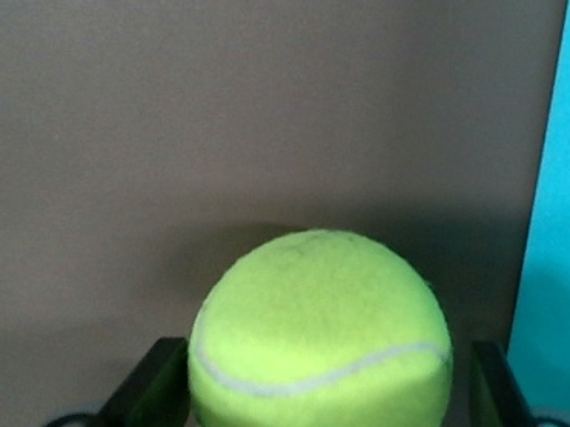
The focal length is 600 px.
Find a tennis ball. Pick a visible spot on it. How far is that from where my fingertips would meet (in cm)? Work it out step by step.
Where the fingertips would meet: at (333, 364), depth ~ 16.4 cm
Tennis ball: at (318, 349), depth ~ 12.0 cm
Ahead = object depth - fingertip depth = 12.0 - 16.4 = -4.4 cm
Right of the fingertips ~ 0.0 cm
Down from the fingertips ~ -1.9 cm
Distance = sqrt(ahead**2 + right**2 + down**2) = sqrt((-4.4)**2 + 0.0**2 + (-1.9)**2) = 4.8 cm
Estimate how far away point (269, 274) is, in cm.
13.3
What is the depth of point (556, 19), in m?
0.190
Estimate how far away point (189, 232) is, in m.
0.169
